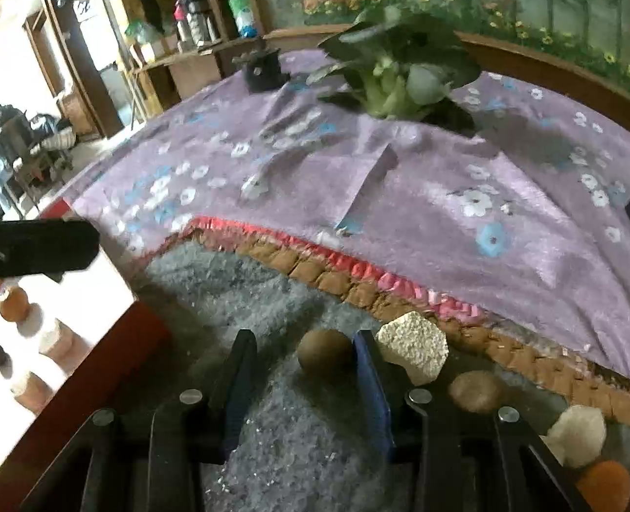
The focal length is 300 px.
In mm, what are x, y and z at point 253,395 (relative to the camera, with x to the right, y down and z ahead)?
(-26, 61, 120)

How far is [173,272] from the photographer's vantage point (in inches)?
6.71

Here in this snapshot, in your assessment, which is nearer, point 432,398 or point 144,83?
point 432,398

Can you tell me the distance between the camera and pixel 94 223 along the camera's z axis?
0.247 meters

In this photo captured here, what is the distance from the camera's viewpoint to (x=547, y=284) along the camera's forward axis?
13.1cm

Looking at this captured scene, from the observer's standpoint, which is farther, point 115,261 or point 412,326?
point 115,261

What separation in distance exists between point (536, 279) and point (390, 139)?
0.531ft

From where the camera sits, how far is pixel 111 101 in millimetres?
2657

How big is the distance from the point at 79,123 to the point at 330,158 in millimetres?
4313

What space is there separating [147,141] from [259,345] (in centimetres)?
36.6

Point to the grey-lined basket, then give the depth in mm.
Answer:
(307, 453), 102 mm

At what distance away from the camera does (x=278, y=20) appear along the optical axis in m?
1.073

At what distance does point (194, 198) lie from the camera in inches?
9.16

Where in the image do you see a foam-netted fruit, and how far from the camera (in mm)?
(415, 348), 106 mm

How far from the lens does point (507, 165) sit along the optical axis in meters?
0.195

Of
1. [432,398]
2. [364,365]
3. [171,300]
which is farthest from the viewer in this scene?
[171,300]

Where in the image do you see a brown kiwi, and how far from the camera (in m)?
[325, 351], 0.113 m

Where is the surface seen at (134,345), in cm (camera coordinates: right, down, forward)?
(-8.8, 4.4, 12.5)

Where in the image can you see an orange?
(605, 490)

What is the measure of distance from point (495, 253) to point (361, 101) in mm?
214

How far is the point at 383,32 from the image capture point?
0.193m
